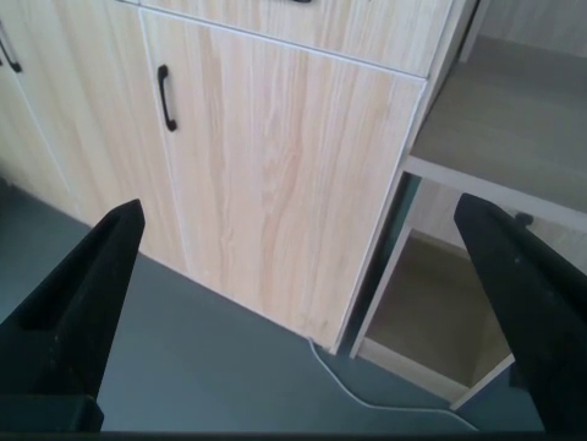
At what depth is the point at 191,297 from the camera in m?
1.11

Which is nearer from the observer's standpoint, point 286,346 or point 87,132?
point 87,132

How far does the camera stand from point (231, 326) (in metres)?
1.07

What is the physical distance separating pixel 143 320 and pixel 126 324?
4.5 centimetres

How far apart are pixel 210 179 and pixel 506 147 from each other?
487 mm

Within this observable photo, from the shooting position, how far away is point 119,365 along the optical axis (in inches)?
38.40

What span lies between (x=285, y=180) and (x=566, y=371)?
61.0cm

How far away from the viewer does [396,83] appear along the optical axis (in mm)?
505

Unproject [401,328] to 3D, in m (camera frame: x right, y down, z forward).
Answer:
(0.261, 0.266, 0.994)

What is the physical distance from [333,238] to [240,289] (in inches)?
14.21

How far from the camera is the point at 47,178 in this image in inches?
41.87

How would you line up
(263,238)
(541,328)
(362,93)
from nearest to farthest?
(541,328) → (362,93) → (263,238)

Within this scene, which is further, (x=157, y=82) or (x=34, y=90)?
(x=34, y=90)

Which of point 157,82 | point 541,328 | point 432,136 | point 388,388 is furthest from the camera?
point 388,388

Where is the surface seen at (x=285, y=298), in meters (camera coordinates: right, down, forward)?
(-0.020, 0.182, 0.925)

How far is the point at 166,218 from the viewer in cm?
91.7

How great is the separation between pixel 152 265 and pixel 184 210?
1.259 feet

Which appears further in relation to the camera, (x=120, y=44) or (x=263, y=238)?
(x=263, y=238)

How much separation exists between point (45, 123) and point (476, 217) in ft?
3.29

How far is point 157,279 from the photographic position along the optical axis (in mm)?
1134

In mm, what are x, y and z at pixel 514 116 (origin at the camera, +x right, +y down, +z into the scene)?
(333, -156, 639)

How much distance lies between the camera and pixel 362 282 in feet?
2.59

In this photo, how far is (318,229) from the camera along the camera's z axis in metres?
0.73
